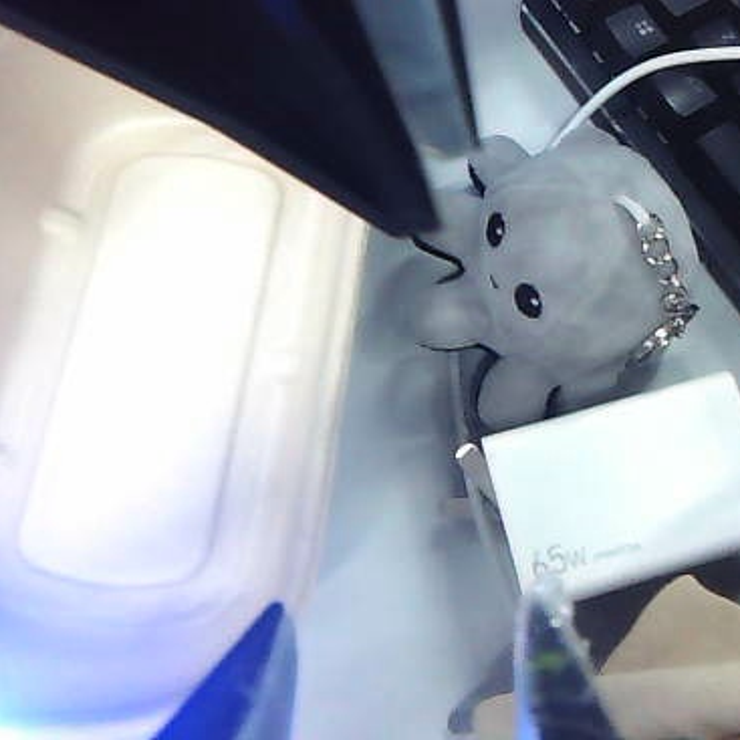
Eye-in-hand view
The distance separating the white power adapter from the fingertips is 5.3 in.
